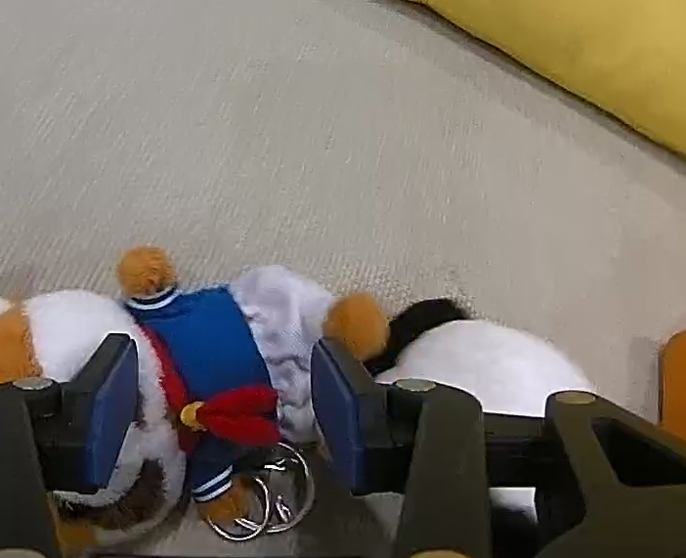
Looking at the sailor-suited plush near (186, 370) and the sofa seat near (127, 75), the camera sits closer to the sailor-suited plush.
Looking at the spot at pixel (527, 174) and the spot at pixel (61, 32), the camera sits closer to the spot at pixel (61, 32).
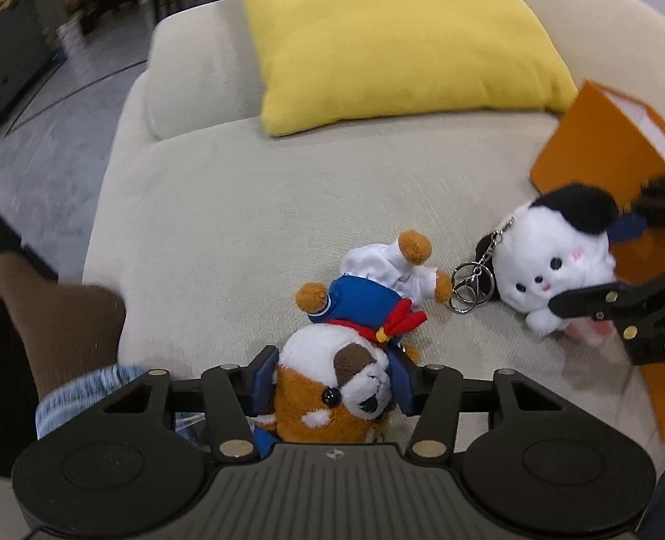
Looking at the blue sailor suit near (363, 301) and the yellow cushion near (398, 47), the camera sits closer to the blue sailor suit.
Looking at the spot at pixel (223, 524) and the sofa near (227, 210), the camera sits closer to the spot at pixel (223, 524).
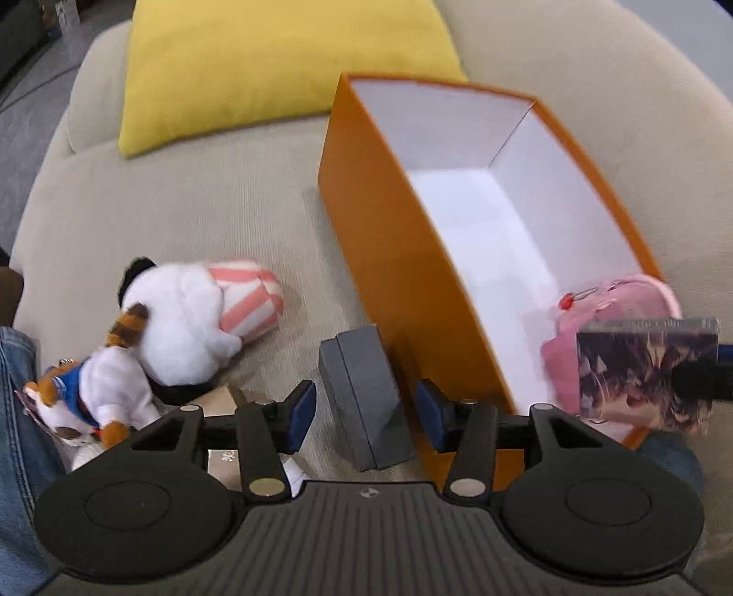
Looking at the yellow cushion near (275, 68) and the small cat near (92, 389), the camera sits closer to the small cat.
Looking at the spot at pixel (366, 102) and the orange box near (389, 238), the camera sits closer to the orange box near (389, 238).
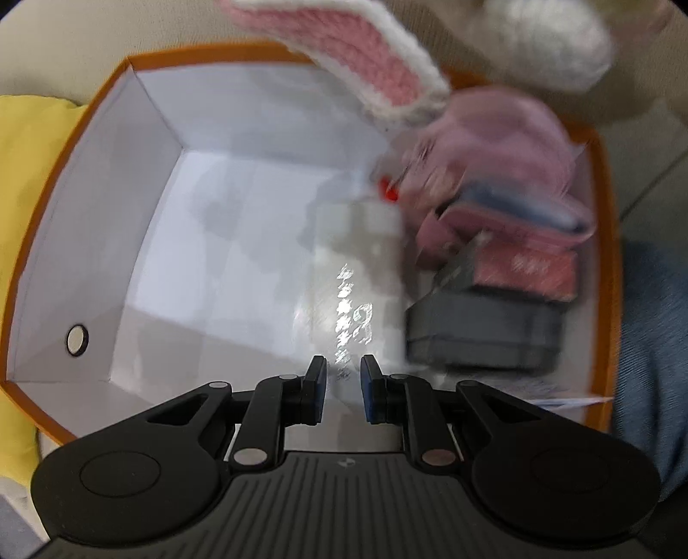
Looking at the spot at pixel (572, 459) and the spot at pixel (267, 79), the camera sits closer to the spot at pixel (572, 459).
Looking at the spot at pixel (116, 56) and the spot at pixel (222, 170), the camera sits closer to the spot at pixel (116, 56).
